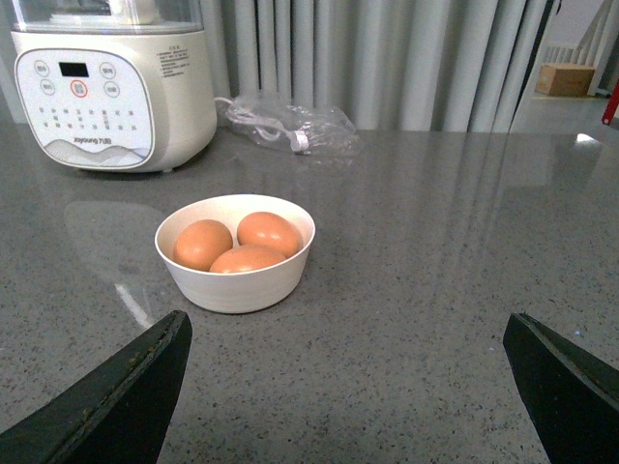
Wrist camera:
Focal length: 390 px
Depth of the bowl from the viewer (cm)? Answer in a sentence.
The bowl has a depth from the camera of 25.0 centimeters.
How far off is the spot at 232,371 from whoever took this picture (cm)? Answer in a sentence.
The spot at 232,371 appears at a camera distance of 23.5 centimeters.
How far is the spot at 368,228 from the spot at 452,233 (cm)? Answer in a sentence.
From the spot at 368,228 to the spot at 452,233 it is 8.4 centimeters.
